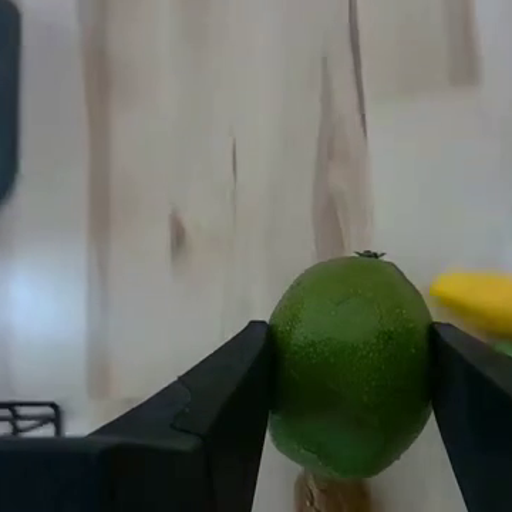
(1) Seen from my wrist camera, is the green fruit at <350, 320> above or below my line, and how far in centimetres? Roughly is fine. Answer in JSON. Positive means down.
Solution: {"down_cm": -1}
